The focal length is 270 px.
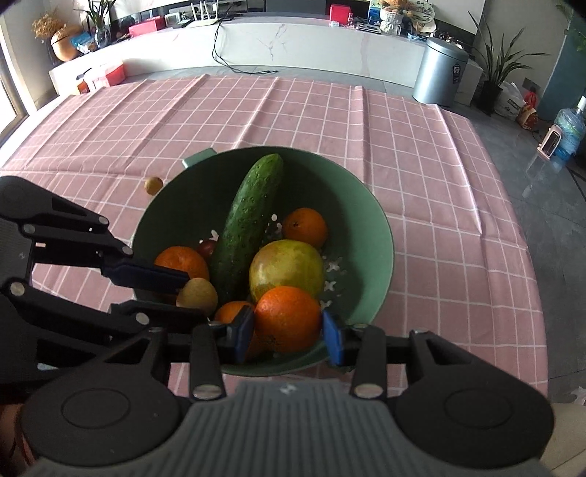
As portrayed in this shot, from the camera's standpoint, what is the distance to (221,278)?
0.714 ft

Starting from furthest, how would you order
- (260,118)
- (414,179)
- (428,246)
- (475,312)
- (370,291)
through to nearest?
1. (260,118)
2. (414,179)
3. (428,246)
4. (475,312)
5. (370,291)

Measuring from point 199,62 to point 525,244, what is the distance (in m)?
1.944

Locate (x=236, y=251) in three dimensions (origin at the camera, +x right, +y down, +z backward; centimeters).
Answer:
(-4.3, 0.3, -22.0)

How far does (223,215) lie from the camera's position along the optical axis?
0.901ft

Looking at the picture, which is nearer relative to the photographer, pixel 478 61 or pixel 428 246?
pixel 428 246

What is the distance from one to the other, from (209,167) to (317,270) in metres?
0.135

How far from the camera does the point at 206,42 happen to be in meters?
1.329

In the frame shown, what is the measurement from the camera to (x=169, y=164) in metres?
0.347

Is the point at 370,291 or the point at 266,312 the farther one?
the point at 370,291

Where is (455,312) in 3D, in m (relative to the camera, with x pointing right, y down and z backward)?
(0.172, 0.067, -0.242)

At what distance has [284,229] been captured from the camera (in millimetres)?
255

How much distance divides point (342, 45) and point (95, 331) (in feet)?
5.739

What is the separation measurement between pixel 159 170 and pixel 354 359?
35.4 cm

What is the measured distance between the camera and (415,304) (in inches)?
9.77

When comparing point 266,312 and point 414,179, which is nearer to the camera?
point 266,312

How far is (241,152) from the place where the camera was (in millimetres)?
241

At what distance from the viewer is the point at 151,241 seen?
0.671 feet

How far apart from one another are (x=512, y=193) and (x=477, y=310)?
1.141 meters

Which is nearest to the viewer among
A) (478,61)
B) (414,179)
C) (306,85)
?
(414,179)

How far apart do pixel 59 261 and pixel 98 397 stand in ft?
0.345

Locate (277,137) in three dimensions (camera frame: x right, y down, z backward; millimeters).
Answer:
(-17, -161, -381)

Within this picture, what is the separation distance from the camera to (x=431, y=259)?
0.275 m
